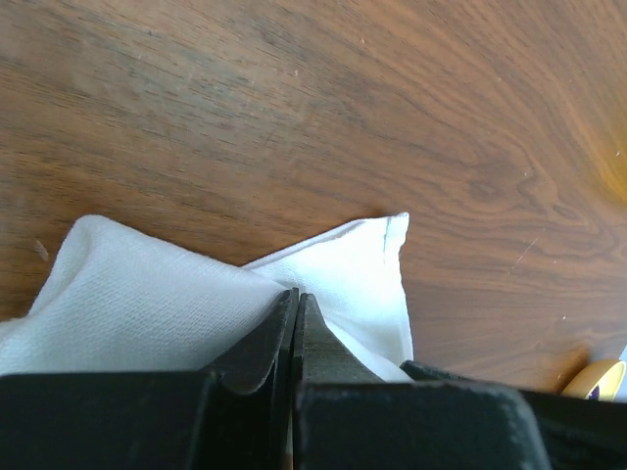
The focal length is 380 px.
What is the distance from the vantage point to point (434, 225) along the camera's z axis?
19.8 centimetres

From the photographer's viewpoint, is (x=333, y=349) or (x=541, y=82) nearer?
(x=333, y=349)

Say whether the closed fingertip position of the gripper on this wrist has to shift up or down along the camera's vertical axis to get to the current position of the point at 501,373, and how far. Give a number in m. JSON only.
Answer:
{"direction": "down", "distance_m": 0.095}

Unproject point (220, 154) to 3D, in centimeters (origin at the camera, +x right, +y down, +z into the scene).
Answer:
(-3.1, -2.7, 12.1)

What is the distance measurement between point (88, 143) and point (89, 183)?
0.011 m

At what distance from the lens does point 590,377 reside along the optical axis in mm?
460

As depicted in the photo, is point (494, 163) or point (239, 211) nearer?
point (239, 211)

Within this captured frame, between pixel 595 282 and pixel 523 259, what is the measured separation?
18.6 centimetres

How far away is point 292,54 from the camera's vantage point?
0.399ft

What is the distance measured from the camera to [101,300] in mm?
104

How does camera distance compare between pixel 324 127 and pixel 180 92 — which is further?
pixel 324 127

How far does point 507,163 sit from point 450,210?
0.163 ft

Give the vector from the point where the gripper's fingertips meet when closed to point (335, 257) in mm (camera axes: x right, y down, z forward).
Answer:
(15, -17, 12)

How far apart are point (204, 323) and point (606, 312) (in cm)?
52.6

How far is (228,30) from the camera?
108 mm

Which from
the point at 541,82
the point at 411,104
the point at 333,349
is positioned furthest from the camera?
the point at 541,82

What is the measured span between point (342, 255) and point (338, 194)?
26mm

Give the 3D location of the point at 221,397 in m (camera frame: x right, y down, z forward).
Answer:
(-0.010, 0.017, 0.040)

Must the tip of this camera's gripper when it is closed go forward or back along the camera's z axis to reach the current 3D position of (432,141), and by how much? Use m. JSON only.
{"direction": "forward", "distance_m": 0.025}

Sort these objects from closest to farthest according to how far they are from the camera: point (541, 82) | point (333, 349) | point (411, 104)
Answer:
point (333, 349) < point (411, 104) < point (541, 82)

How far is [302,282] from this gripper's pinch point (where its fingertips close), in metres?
0.009

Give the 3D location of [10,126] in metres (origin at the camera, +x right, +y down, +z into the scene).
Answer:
(-0.073, -0.026, 0.090)

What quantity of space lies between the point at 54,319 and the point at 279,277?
74mm

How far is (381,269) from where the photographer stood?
0.180m

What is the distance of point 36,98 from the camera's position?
3.56 inches

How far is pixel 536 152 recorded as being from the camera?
229mm

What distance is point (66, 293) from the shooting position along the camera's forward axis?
0.328ft
